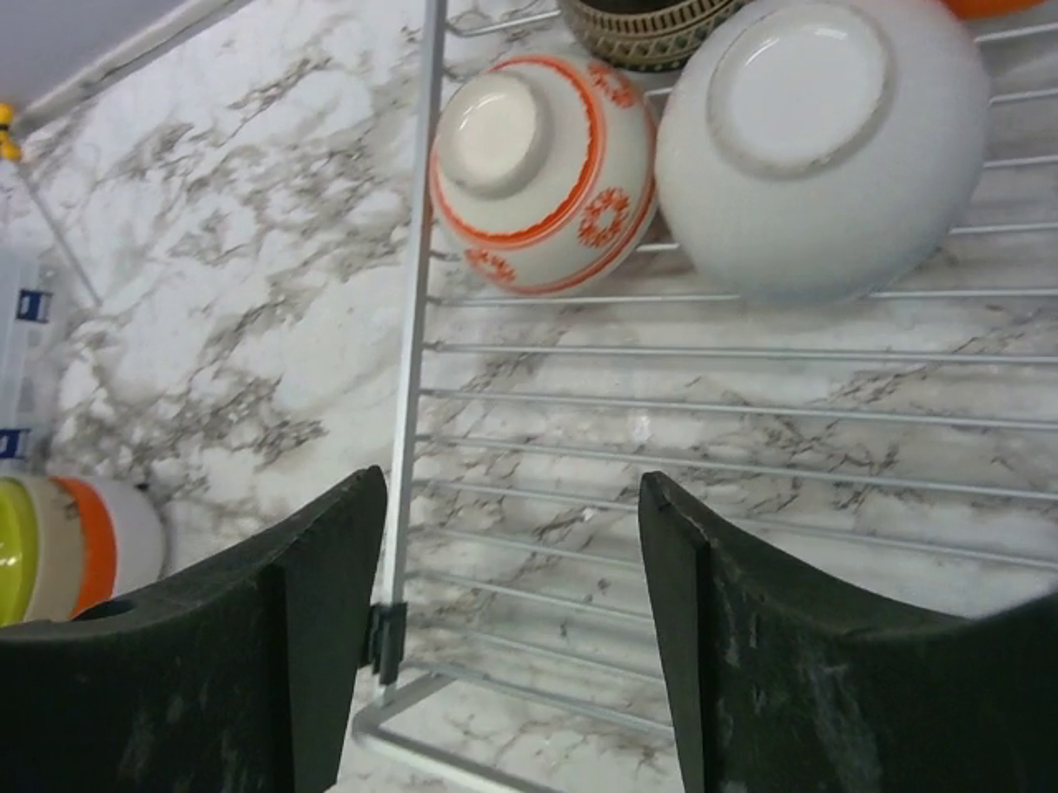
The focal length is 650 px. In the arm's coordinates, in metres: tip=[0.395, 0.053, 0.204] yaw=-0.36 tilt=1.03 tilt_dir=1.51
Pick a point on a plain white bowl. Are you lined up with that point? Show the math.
Plain white bowl: pixel (134, 519)
Going straight down, the gripper lands at: (693, 470)
Gap right in the image: about -0.391 m
Gap up in the image: about -0.033 m
Image right, in the arm's axes = (cos(yaw), sin(yaw)) = (cos(-0.36), sin(-0.36)) = (0.936, -0.352)
Image up, in the arm's axes = (-sin(yaw), cos(yaw)) = (0.352, 0.936)
Move = gap right * image right + gap up * image up = -0.391 * (0.936, -0.352) + (-0.033) * (0.352, 0.936) = (-0.378, 0.107) m
Goal = tip + move = (0.395, 0.053) + (-0.378, 0.107) = (0.017, 0.160) m
Distance to move = sqrt((-0.378)^2 + 0.107^2) = 0.393 m
Lined up (within 0.02 m)? 0.393 >= 0.02, so no
